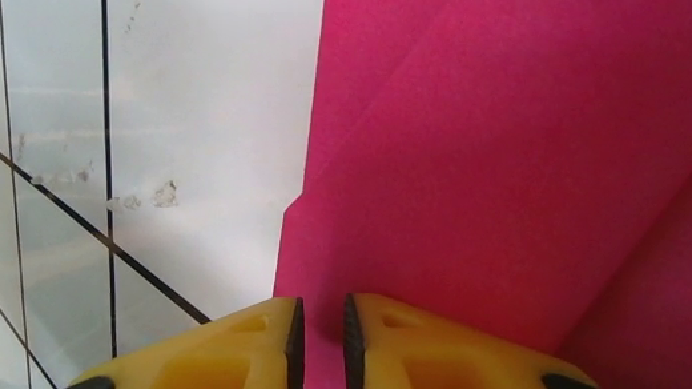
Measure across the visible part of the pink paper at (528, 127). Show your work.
Actual size ≈ 3.6 cm
Edges: (418, 42), (652, 222)
Size in the image = √((652 − 418)² + (222 − 42)²) = 295 px
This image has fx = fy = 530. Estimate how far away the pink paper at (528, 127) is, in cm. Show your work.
Depth = focal length × actual size ÷ size in the image = 530 × 3.6 ÷ 295 = 6.5 cm
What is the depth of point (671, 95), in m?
0.056
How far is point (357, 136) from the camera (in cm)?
8.5
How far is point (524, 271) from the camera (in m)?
0.069
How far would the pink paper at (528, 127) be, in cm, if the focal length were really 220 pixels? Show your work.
Depth = focal length × actual size ÷ size in the image = 220 × 3.6 ÷ 295 = 2.7 cm
